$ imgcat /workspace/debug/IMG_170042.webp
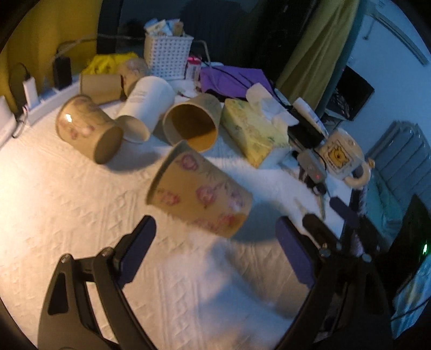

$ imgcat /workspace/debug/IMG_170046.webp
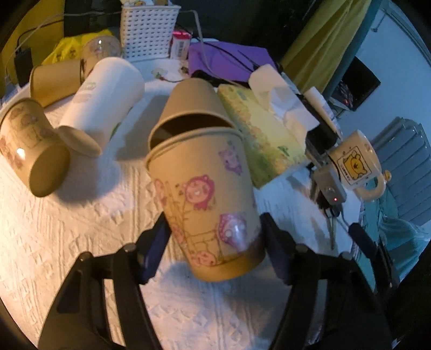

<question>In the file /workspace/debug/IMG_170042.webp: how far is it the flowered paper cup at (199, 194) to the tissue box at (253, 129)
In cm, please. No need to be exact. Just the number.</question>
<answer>15</answer>
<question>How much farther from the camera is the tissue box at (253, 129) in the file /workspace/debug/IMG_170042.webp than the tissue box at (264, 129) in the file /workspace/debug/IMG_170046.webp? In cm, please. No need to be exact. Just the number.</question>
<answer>7</answer>
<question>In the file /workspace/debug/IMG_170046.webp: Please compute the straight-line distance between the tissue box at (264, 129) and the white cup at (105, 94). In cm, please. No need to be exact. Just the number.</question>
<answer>16</answer>
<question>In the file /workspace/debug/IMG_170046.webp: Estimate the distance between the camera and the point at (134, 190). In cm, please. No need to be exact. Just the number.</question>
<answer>14</answer>
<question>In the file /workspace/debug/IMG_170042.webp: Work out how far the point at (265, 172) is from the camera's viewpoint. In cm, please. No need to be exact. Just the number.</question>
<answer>25</answer>
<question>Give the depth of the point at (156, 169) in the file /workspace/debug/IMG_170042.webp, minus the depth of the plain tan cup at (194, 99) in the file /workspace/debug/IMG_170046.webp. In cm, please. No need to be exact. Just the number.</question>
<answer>8</answer>
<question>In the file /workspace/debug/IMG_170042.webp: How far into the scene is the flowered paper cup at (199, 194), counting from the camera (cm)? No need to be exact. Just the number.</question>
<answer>13</answer>
